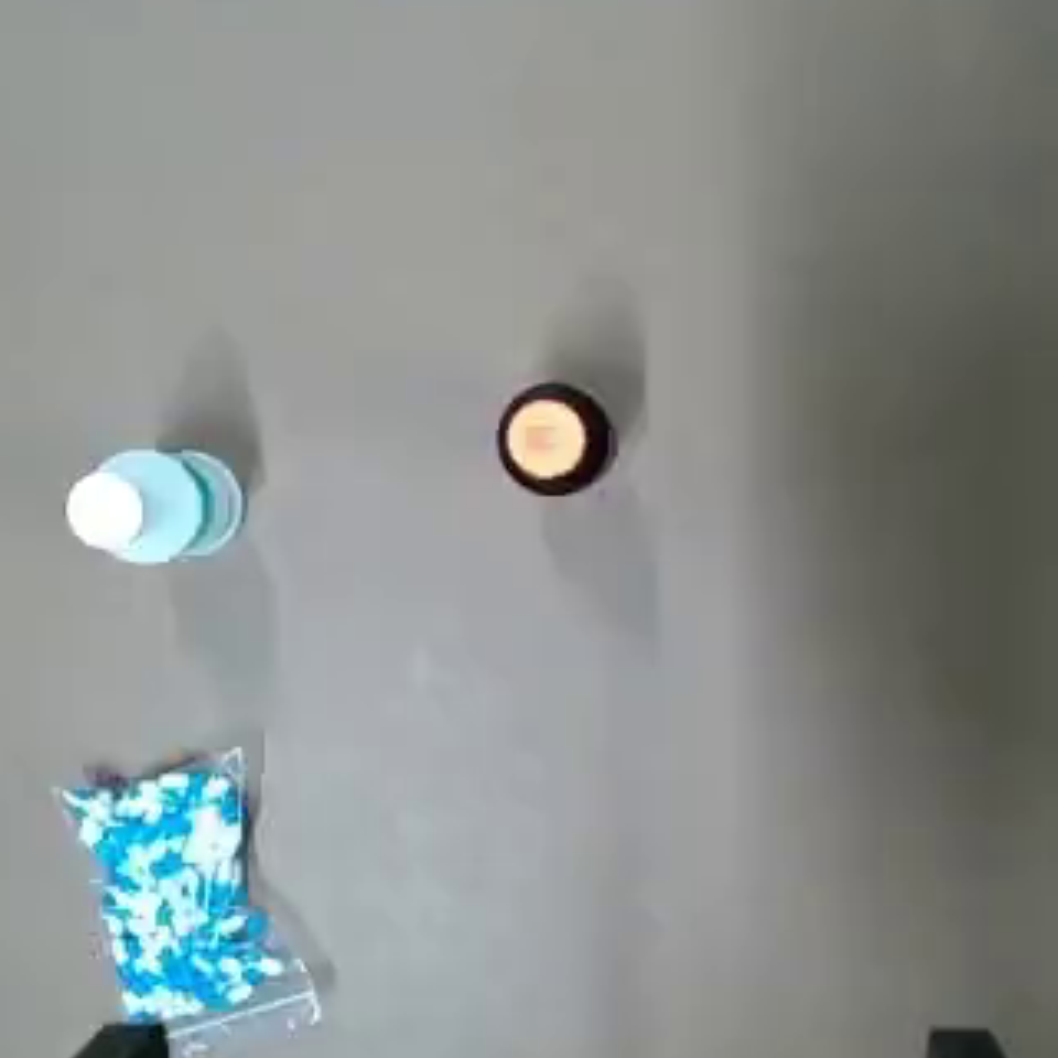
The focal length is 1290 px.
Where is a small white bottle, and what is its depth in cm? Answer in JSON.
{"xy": [150, 507], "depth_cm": 49.7}
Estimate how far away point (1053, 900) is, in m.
0.593
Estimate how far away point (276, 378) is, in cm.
57.1
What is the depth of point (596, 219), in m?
0.559
